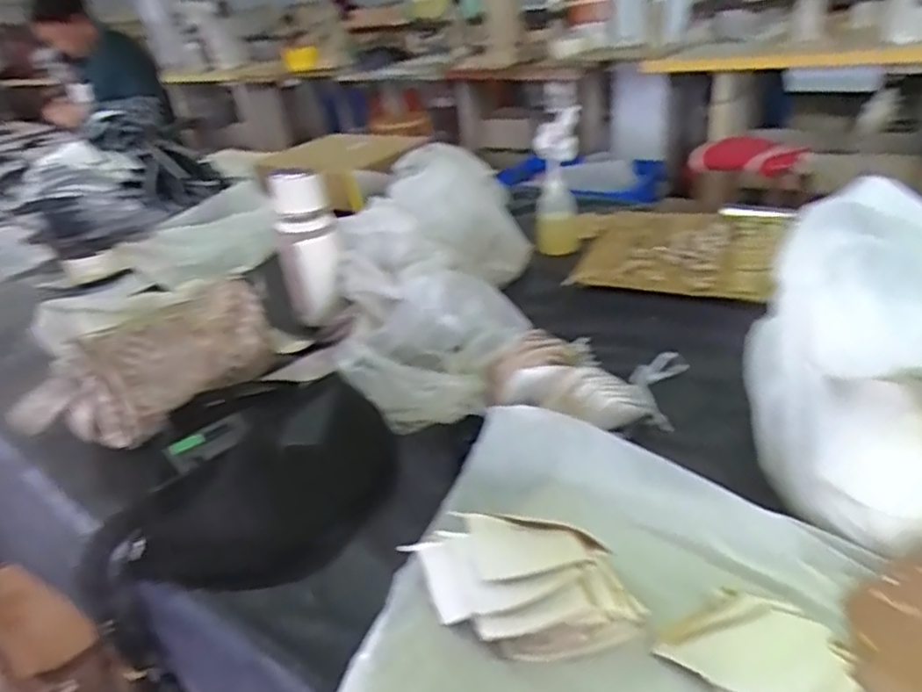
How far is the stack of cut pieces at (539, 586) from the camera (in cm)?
46.5
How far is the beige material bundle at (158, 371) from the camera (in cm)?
74.9
